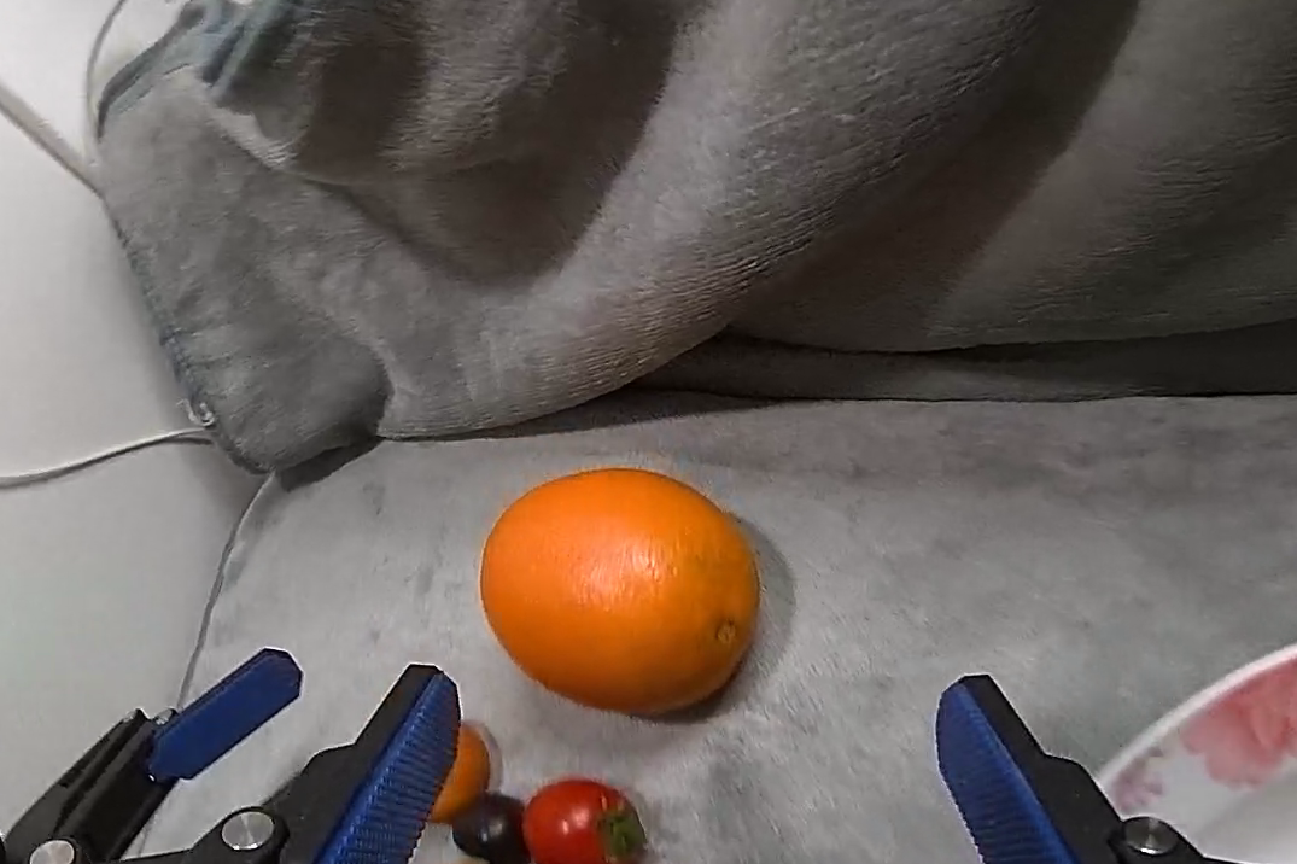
**Question:** Plotting raw top-origin pixel (x, y) centers on a standard y-up chart, which point sits nearer the chart's bottom, the dark grape seen at (488, 832) or the large orange seen at (621, 587)?
**Answer:** the large orange

**Question:** Ranked by vertical place in the image, with rank 1 nearest the top edge, which of the large orange seen at (621, 587) or the dark grape seen at (488, 832) has the higher-numbered rank?
**Answer:** the dark grape

